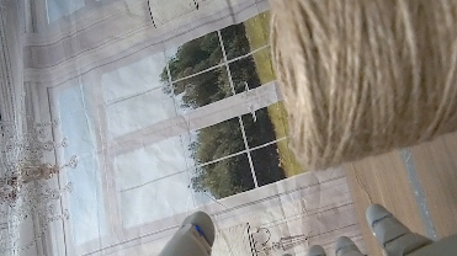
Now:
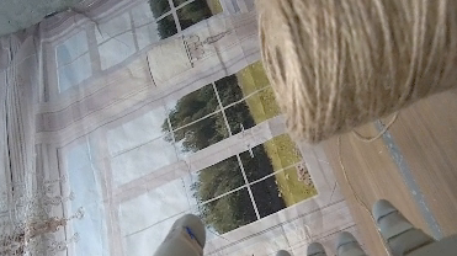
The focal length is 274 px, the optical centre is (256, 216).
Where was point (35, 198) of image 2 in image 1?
[26, 142]
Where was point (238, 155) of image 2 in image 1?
[240, 117]
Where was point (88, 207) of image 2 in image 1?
[81, 156]
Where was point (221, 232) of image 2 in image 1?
[217, 196]
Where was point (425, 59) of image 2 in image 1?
[454, 109]
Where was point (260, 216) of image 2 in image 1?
[258, 184]
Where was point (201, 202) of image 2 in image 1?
[199, 164]
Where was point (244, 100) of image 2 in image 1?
[251, 55]
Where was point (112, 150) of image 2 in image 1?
[107, 97]
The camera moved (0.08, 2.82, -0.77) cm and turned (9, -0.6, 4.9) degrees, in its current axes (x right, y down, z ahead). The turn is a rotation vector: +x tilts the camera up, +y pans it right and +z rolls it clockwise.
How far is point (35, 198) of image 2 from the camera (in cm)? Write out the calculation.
Same point in image 1: (26, 142)
Lens distortion: small, but non-square pixels can throw off triangulation
Estimated depth: about 66.2 cm
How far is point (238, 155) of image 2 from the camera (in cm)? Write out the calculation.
Same point in image 1: (240, 117)
Lens distortion: small, but non-square pixels can throw off triangulation
Estimated depth: about 59.4 cm
